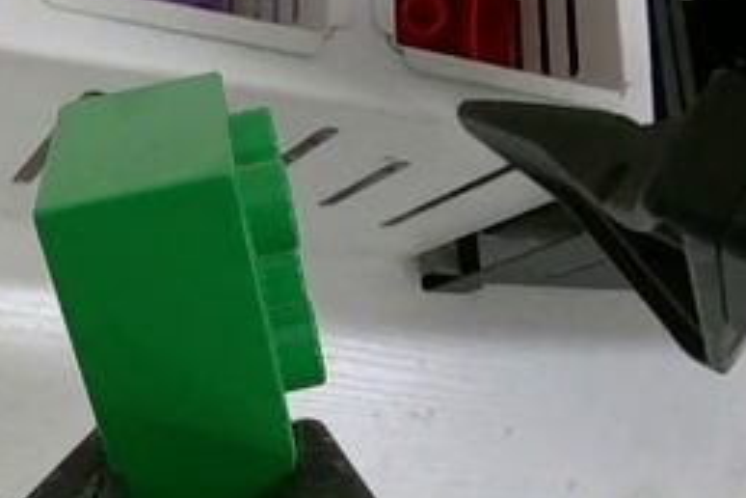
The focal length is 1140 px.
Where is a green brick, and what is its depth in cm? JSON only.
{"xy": [169, 302], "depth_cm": 11.0}
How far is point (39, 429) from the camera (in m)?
0.358
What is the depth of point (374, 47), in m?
0.278
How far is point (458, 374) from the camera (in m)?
0.428
